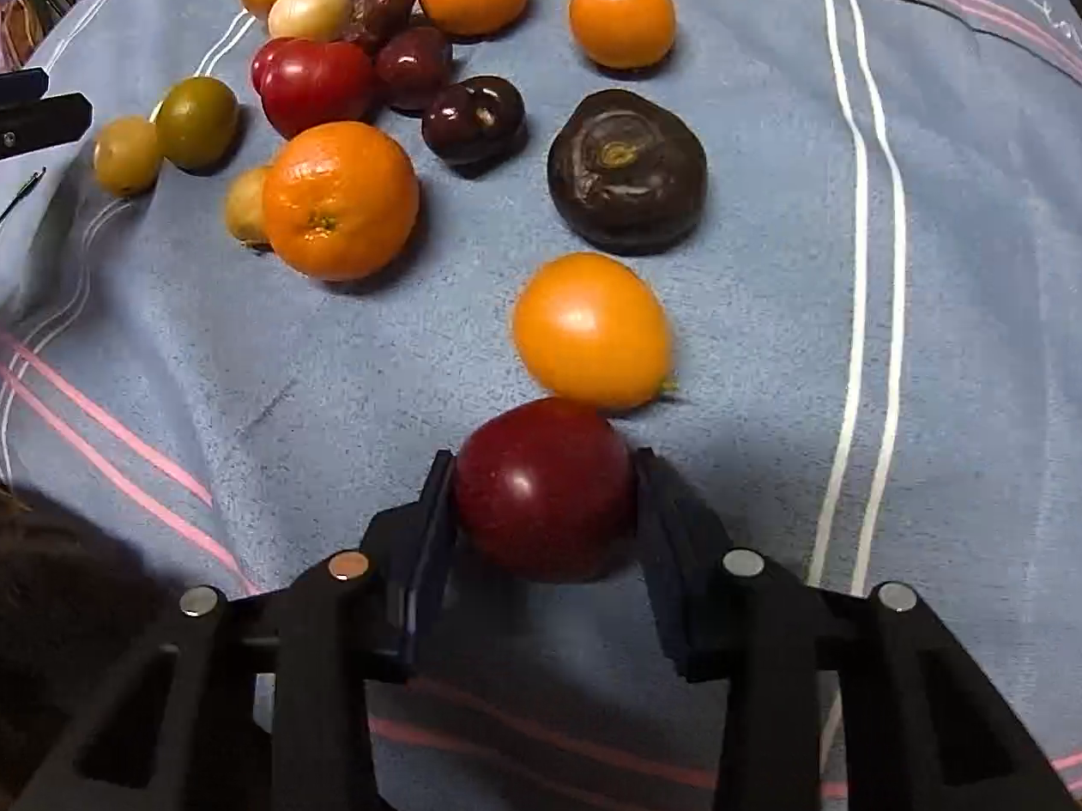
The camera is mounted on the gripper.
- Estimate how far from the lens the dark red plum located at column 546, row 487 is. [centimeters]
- I'd say 9.8 cm.
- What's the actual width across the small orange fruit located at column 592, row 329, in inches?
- Looks like 1.6 in.
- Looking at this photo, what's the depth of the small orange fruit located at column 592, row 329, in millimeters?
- 112 mm, roughly.
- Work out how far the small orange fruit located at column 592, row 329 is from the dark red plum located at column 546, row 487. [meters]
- About 0.035 m.
